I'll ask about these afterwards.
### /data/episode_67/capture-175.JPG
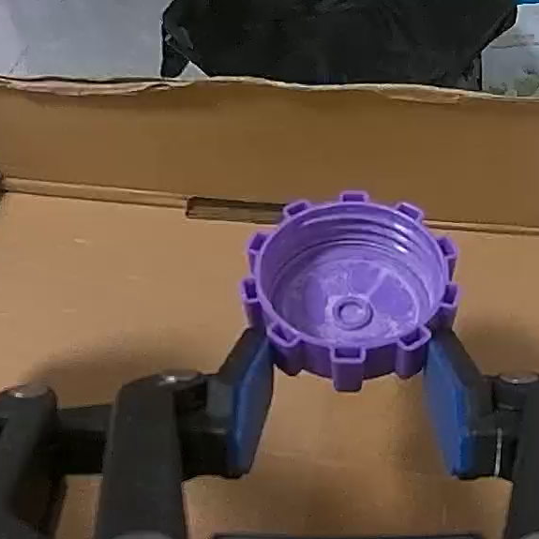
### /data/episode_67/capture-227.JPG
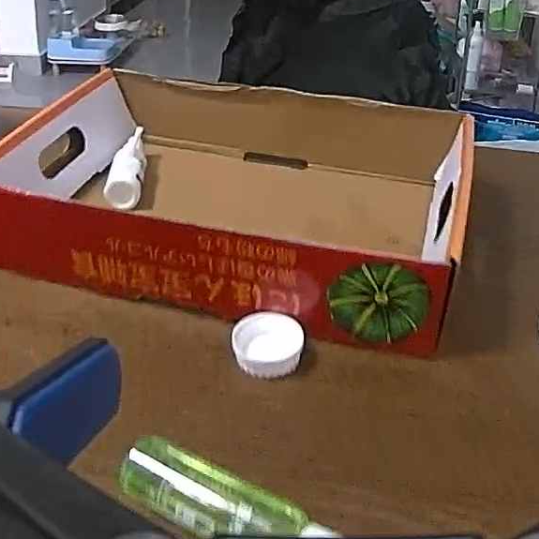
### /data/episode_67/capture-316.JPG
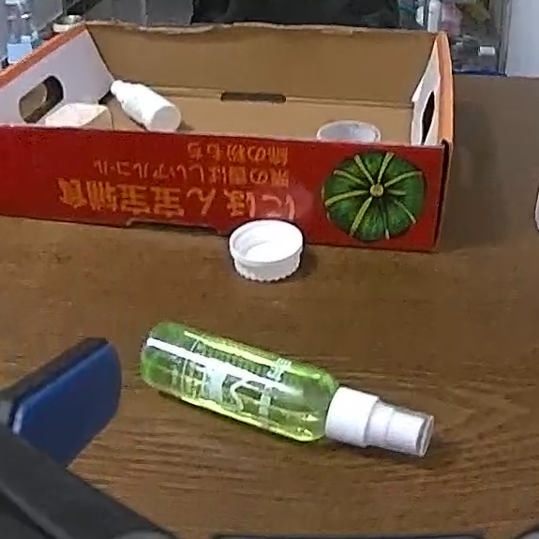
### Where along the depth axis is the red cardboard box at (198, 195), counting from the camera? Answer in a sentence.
The depth at the red cardboard box at (198, 195) is 418 millimeters.

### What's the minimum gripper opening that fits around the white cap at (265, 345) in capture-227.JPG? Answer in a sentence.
The physical width of the white cap at (265, 345) in capture-227.JPG comes out to 44 millimeters.

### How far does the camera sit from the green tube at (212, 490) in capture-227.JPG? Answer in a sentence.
The camera sees the green tube at (212, 490) in capture-227.JPG at a depth of 287 millimeters.

